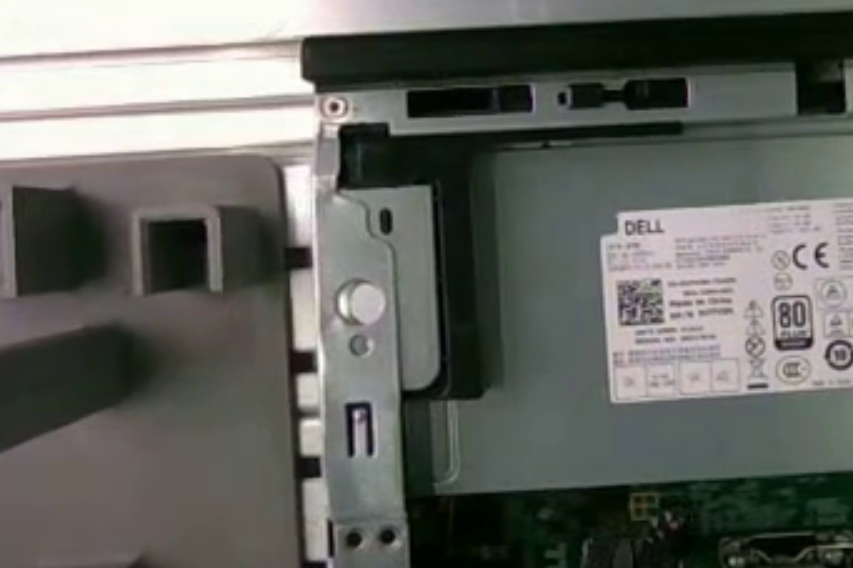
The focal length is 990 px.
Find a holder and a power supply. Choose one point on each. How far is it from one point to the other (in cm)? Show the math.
Holder: pixel (223, 331), depth ≈ 37.1 cm
Power supply: pixel (734, 306), depth ≈ 22.2 cm
Gap in the image plane ≈ 16.9 cm
Depth gap = 37.1 − 22.2 = 14.9 cm
Total distance = √(gap in the image plane² + depth gap²) = √(16.9² + 14.9²) = 22.5 cm
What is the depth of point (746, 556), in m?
0.358
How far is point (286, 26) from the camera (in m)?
0.380
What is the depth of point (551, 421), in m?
0.221
